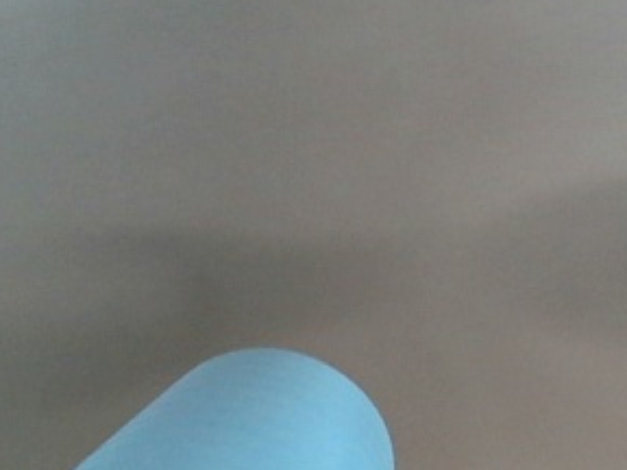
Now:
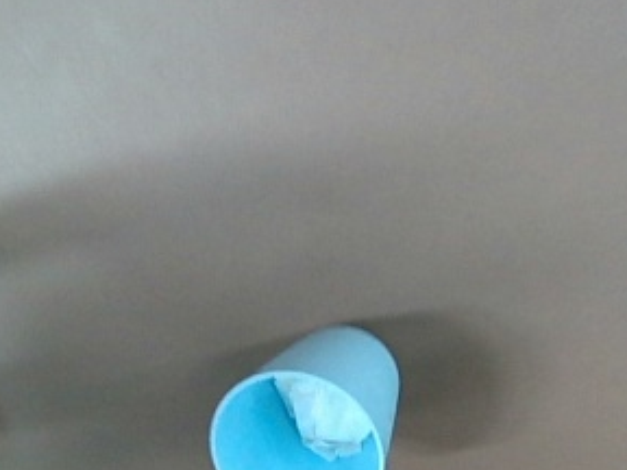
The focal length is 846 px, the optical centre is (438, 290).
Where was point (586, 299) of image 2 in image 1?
[98, 308]
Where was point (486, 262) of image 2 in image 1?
out of view
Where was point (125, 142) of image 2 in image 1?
out of view
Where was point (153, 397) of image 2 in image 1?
out of view
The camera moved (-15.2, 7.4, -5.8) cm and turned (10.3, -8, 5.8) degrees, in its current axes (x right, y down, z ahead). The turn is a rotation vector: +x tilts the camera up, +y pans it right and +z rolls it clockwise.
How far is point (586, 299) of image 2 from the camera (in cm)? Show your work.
Same point in image 1: (98, 308)
Lens distortion: small
With the camera's turn undone = (98, 308) rotated by (-10.3, 8, -5.8) degrees = (234, 486)
Shift in x = 234 − 586 = -352 px
Pixels from centre = 234 − 438 = -204 px
Depth = (focal length × move right − pixels from centre × move ahead) / shift = (846 × (-15.2) − (-204) × (-5.8)) / (-352) = (-12859.2 − 1183.2) / (-352) = -14042.4 / (-352) = 39.9 cm
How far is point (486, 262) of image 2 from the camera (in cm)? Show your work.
Same point in image 1: out of view, so can't triangulate
Estimated depth ≈ 39.8 cm
